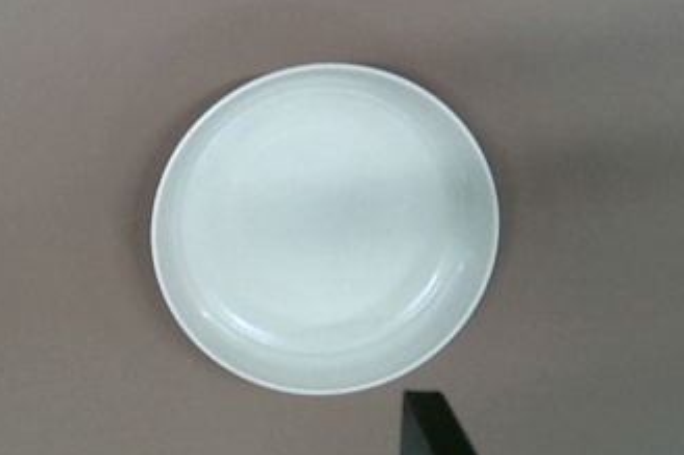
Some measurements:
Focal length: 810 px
<question>Locate the beige plate with one point.</question>
<answer>column 325, row 229</answer>
